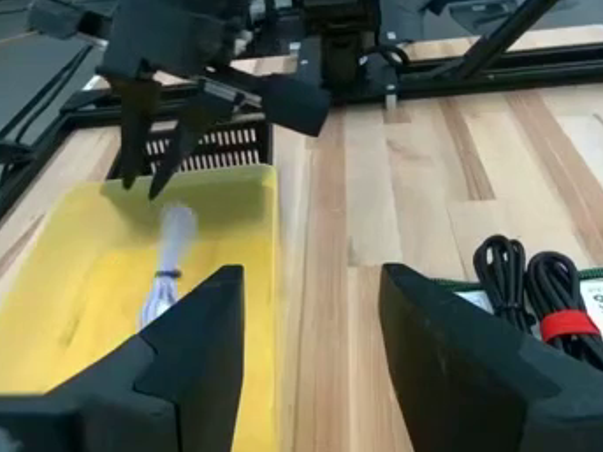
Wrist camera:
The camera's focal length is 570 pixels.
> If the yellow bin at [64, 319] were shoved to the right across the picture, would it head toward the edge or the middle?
the middle
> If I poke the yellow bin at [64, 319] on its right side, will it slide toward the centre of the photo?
no
